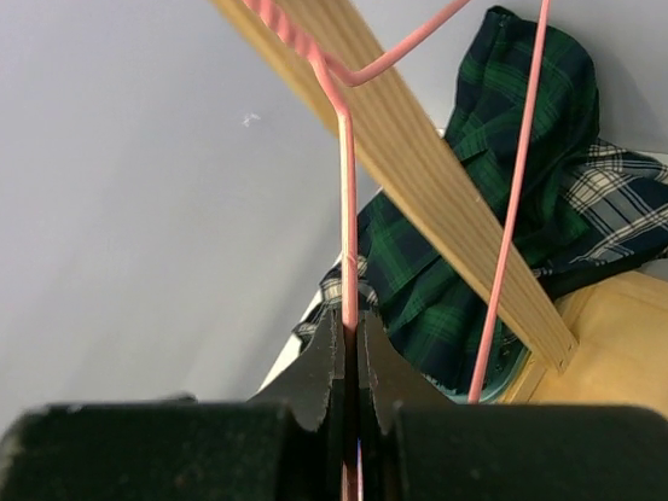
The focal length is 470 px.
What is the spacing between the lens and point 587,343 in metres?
0.551

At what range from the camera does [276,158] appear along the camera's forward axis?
2.605 ft

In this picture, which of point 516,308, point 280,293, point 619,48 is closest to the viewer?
point 516,308

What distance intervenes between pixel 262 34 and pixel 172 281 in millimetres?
600

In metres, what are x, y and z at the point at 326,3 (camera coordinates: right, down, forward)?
(-0.003, -0.107, 0.206)

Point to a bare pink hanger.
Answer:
(347, 182)

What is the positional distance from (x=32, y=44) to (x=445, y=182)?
0.519 meters

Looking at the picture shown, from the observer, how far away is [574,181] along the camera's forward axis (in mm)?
546

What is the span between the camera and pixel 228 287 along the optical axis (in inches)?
31.69

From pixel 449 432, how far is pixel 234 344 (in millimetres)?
846

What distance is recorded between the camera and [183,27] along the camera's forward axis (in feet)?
2.118

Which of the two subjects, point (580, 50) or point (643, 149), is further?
point (643, 149)

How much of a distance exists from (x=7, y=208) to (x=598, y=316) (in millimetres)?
724

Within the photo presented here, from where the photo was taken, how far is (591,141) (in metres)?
0.530

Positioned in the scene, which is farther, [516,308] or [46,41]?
[46,41]

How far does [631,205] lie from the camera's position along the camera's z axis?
1.634ft

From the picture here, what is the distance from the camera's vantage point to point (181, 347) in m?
0.781

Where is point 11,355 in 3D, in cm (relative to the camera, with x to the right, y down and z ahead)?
(-41.9, 13.7, 62.8)
